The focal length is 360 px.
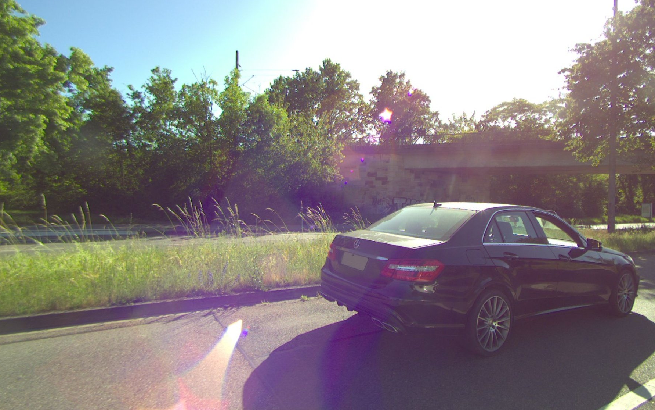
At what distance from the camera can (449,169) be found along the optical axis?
33529mm

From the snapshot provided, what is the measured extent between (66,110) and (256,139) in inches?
437

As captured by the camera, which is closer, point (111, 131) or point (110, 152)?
point (111, 131)

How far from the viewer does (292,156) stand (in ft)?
86.5

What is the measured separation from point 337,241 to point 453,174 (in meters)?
33.3

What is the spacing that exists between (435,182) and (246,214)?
1761 centimetres

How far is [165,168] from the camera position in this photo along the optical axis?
24.4 metres

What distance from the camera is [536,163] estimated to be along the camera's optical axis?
2852 cm

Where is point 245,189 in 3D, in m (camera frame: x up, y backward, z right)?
(1.05, -25.11, -5.71)

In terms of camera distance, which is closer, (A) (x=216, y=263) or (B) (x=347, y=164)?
(A) (x=216, y=263)

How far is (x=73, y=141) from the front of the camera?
80.1 ft

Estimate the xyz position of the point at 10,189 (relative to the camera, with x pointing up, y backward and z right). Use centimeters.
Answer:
(124, -3037, -2669)

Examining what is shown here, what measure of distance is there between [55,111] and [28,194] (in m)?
15.8

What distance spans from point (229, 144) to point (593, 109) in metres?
18.9

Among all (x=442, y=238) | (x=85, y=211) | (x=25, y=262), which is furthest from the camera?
(x=85, y=211)

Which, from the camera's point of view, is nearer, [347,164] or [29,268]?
[29,268]

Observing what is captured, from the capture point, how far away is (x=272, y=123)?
960 inches

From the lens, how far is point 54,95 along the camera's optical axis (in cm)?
1867

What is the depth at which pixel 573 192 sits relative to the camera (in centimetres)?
5023

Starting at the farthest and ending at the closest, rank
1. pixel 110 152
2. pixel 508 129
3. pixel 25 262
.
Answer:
1. pixel 508 129
2. pixel 110 152
3. pixel 25 262

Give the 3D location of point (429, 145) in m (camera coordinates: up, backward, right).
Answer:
(4.52, -28.82, 8.14)

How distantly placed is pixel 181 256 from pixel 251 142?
2056 centimetres

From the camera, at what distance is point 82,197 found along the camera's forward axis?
86.6 feet
